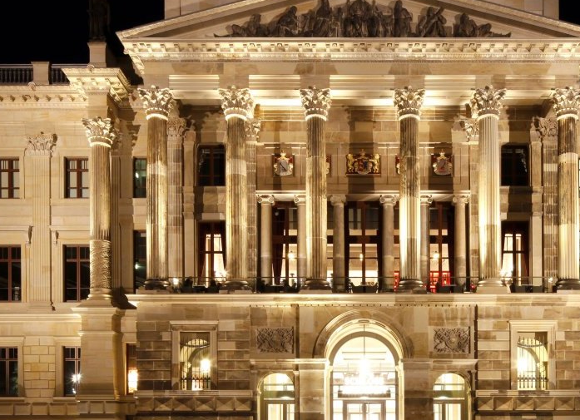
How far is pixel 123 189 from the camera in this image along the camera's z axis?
66.3 meters

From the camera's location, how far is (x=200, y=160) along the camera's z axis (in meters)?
65.6

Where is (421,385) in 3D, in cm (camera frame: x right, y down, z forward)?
(633, 844, 5847)

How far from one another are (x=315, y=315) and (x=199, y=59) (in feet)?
46.1

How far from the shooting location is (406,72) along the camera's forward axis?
197 feet

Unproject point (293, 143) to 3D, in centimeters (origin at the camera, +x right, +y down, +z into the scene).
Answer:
(18, -355, 6482)

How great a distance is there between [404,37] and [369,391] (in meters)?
17.7

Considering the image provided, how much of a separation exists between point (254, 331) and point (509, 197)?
1564 centimetres

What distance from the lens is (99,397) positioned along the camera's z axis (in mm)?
62241

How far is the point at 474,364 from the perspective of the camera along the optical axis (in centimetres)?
5876

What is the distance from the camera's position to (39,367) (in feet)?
217

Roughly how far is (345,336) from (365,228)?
6.82 meters

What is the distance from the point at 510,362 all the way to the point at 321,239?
11.0m

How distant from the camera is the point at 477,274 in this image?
60.4 m

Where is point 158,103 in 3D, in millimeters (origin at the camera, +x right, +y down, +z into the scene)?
(-6596, -5356, 61287)

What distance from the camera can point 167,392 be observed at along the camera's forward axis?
196 feet

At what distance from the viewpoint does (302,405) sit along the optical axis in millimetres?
58710

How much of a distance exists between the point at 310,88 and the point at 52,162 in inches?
621
